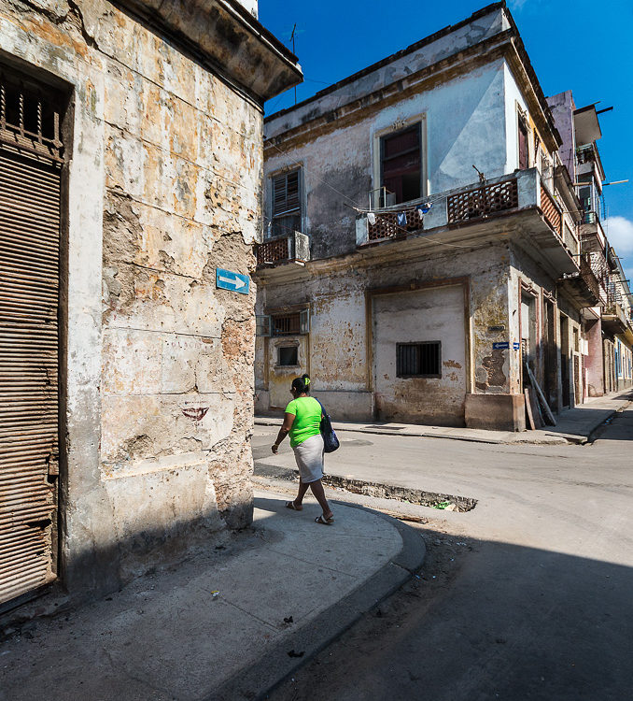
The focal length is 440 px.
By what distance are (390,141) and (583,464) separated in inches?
419

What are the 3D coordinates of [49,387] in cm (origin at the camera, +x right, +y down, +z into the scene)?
(-163, 22, 271)

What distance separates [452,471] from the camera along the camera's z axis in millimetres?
6809

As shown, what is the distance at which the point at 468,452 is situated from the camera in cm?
845

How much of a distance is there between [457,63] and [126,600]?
1384cm

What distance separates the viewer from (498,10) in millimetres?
11203

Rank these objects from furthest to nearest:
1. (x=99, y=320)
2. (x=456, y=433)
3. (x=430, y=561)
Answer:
(x=456, y=433) > (x=430, y=561) > (x=99, y=320)

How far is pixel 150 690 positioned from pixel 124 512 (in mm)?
1169

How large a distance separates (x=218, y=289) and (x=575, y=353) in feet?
70.8

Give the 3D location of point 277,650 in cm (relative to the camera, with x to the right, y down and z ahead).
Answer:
(-20, 153, 227)

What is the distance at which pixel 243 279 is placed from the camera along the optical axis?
3979 millimetres

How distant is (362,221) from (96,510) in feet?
38.3

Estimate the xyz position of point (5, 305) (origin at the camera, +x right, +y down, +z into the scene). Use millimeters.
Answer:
(-1794, -261, 2562)

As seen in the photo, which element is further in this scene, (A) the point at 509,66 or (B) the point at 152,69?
(A) the point at 509,66

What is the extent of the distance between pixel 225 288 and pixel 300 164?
13.4m

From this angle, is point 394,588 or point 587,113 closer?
point 394,588

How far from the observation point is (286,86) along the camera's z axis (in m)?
4.35

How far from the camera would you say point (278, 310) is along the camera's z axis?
15.8m

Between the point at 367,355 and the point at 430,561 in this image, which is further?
the point at 367,355

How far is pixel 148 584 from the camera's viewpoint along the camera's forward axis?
115 inches

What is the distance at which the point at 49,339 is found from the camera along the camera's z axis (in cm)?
273

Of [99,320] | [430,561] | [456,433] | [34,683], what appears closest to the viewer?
[34,683]

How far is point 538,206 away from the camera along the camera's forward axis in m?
10.1
